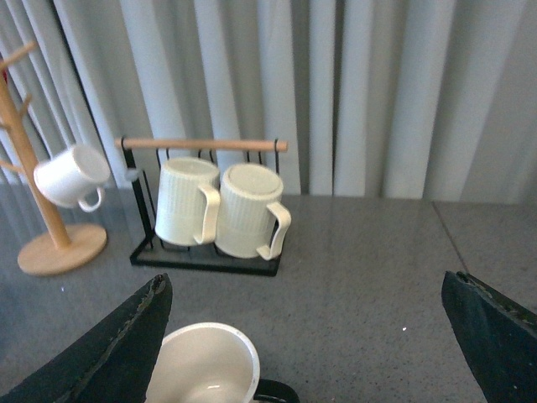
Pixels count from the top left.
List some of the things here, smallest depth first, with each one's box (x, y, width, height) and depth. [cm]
1. white mug: [146, 322, 153, 81], 31.9 cm
2. white mug: [215, 164, 76, 96], 40.1 cm
3. white mug: [155, 157, 66, 89], 41.9 cm
4. white mug: [34, 144, 76, 68], 45.8 cm
5. black dish rack: [116, 137, 172, 139], 53.6 cm
6. wooden mug tree: [0, 42, 107, 233], 54.1 cm
7. gray curtain: [0, 0, 537, 202], 56.7 cm

